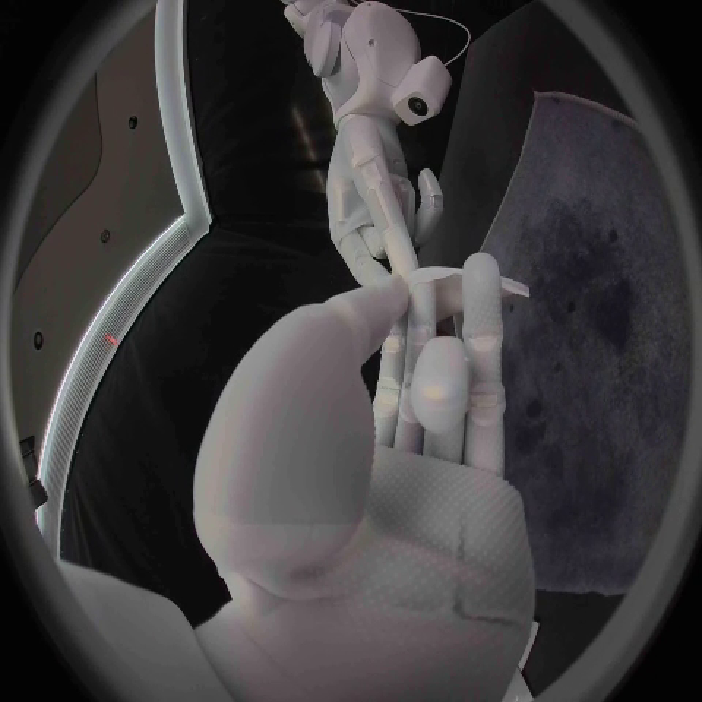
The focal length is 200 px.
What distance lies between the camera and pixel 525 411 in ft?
0.428

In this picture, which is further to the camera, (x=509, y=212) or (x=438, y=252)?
(x=438, y=252)

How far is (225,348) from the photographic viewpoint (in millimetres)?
830

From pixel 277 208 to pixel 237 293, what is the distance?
19.68 inches

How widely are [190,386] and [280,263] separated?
714mm

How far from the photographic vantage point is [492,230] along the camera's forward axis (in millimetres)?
209

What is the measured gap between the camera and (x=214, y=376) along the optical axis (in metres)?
0.770

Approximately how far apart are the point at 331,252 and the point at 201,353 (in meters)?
0.852

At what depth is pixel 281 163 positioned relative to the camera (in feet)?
2.927

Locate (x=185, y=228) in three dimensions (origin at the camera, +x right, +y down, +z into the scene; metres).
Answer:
(-1.092, -0.639, 0.921)

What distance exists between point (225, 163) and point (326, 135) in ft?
2.118

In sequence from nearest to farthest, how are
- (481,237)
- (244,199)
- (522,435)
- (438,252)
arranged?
1. (522,435)
2. (481,237)
3. (438,252)
4. (244,199)

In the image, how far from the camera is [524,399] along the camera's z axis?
0.442 ft

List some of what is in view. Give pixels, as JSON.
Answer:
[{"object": "mask", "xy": [449, 294]}, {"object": "mat", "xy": [585, 306]}]

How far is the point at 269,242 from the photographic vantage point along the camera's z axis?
1.113 meters

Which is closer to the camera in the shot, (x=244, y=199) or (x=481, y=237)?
(x=481, y=237)

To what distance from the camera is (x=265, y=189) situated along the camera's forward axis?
3.242 feet

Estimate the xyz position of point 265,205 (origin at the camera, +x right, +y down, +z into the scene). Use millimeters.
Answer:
(-552, -736, 1052)
